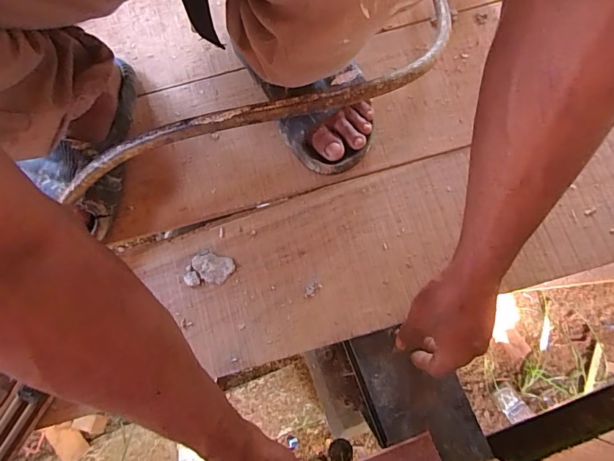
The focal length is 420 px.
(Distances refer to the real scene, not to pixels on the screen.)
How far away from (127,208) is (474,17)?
53.1cm

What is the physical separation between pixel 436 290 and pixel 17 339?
320 mm

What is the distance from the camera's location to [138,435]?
4.148 ft

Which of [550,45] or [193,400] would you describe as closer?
[550,45]

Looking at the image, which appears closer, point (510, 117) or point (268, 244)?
point (510, 117)

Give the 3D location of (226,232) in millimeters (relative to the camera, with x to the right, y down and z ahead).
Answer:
(-99, 2, 516)

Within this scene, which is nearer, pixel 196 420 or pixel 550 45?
pixel 550 45

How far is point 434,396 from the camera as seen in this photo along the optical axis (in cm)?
47.8

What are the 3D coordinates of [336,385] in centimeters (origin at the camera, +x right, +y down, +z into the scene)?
(7.6, 40.0, 108.5)

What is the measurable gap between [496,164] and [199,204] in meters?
0.357

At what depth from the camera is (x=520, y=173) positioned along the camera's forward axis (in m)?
0.279

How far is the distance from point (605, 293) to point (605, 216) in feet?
3.478

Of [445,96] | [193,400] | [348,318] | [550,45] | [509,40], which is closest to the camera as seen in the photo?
[550,45]

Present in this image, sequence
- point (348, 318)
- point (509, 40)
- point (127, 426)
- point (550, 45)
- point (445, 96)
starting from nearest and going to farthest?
point (550, 45), point (509, 40), point (348, 318), point (445, 96), point (127, 426)

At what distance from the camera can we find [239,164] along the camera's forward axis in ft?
1.760

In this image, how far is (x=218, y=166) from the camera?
1.762 feet

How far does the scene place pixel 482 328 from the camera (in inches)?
15.14

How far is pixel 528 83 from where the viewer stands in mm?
242

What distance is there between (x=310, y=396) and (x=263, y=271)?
2.985 feet

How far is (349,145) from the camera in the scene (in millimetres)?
507

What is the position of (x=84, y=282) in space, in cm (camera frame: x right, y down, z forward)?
(-13.4, 3.1, 25.5)

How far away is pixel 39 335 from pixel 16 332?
1.1 cm

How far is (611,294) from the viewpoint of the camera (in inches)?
53.44
